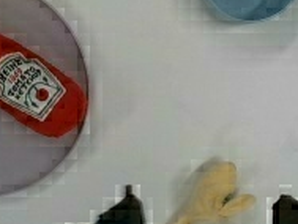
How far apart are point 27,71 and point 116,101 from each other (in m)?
0.117

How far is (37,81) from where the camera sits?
0.509 m

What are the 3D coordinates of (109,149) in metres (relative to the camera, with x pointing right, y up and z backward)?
(-0.047, -0.044, -0.574)

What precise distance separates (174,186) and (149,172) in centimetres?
3.4

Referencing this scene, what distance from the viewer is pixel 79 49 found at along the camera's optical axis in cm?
56.7

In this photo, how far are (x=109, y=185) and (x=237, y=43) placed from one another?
0.752ft

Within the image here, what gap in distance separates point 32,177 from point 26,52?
14.6cm

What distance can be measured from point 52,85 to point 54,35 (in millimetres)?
82

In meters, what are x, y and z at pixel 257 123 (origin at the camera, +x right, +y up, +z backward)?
(0.129, -0.014, -0.591)

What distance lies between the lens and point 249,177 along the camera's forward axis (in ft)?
1.921

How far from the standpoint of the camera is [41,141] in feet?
1.857

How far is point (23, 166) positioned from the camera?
563 mm

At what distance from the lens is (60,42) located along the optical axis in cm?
56.5

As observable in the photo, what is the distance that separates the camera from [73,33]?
570mm

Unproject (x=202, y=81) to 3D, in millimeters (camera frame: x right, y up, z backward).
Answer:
(64, 37, -591)

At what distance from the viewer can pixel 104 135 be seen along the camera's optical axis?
0.575 meters

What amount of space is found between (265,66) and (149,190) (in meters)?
0.203

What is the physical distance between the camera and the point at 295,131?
23.38 inches
